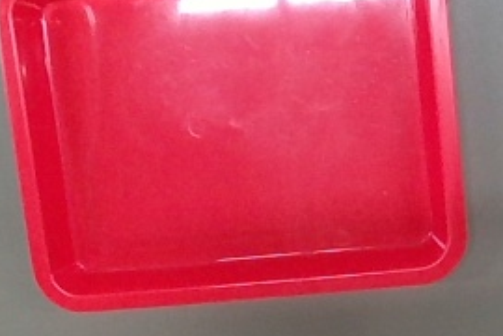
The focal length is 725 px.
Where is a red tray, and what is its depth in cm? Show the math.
Location: (233, 116)
Opposite edges: (14, 143), (455, 98)
Size in the image = sqrt((455 - 14)^2 + (143 - 98)^2) = 443 px
True size: about 33.1 cm
Depth = focal length * true size / size in the image = 725 * 33.1 / 443 = 54.2 cm
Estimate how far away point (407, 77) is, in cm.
54.5
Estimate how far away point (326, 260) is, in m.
0.56
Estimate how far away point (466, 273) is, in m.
0.56
